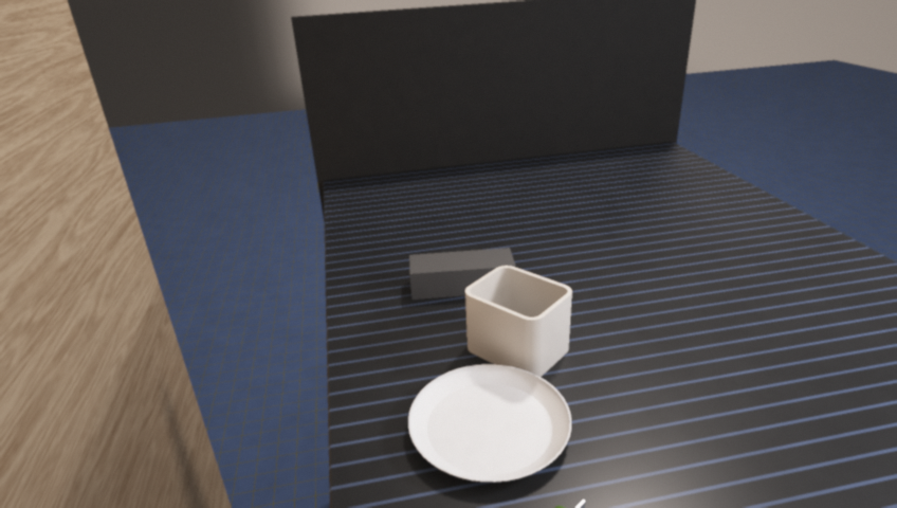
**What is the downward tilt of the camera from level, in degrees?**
28

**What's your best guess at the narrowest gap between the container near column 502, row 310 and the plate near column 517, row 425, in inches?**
0.2

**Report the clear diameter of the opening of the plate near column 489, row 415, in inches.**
5.1

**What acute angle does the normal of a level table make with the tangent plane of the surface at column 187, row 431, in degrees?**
0

